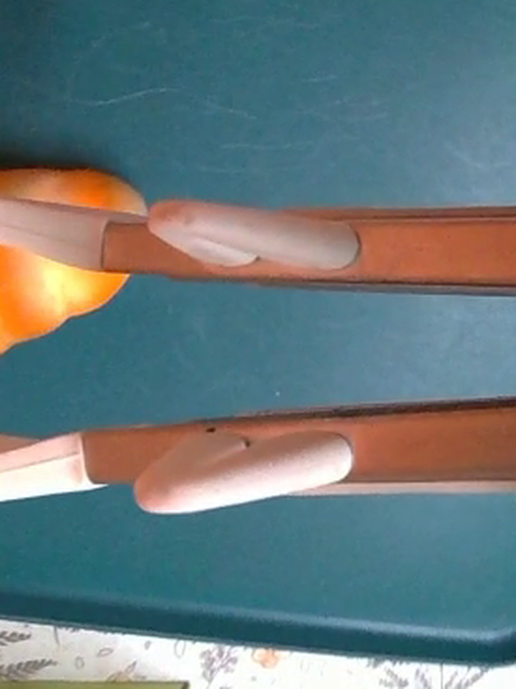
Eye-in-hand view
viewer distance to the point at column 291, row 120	23.5 centimeters
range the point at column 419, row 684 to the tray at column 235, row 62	28.2 centimeters
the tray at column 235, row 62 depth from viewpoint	22.8 centimeters
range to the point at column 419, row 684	33.5 centimeters
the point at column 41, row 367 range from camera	26.1 centimeters
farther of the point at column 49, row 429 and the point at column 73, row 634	the point at column 73, row 634
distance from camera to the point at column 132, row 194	23.4 centimeters
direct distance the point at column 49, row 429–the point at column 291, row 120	13.8 centimeters
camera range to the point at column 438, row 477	7.8 centimeters
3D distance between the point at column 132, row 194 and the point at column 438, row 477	17.7 centimeters
